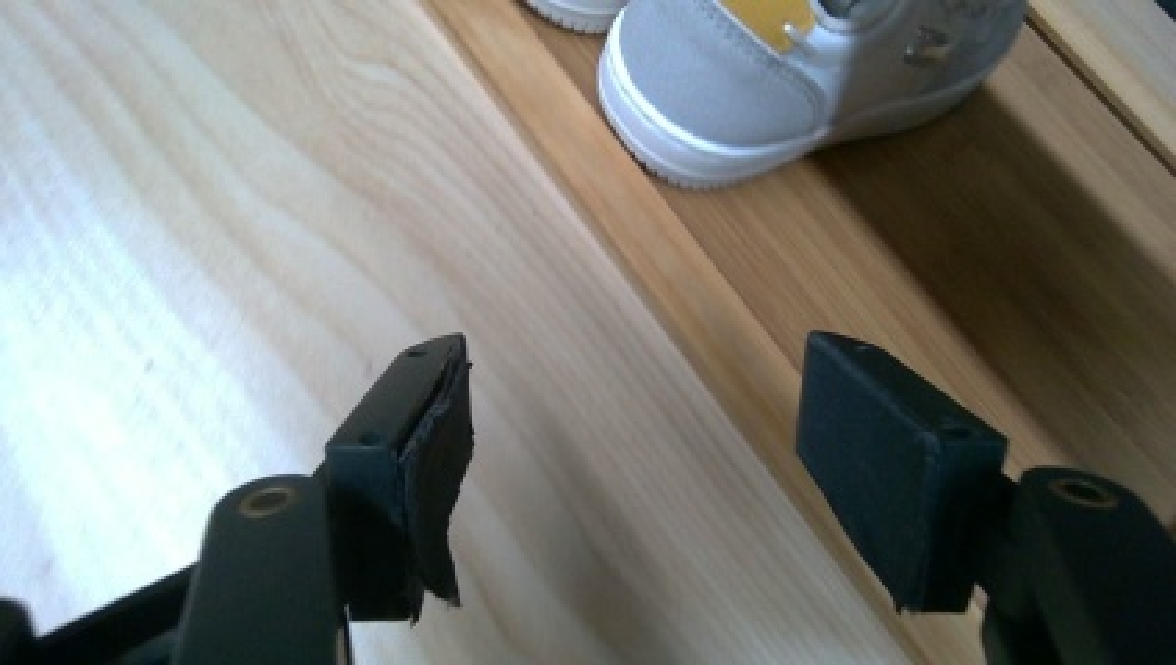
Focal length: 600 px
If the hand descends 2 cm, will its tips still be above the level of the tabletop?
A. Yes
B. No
A.
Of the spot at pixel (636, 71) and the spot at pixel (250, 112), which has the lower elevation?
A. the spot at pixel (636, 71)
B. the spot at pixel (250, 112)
B.
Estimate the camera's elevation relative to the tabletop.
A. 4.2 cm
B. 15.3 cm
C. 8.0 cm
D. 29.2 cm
B.
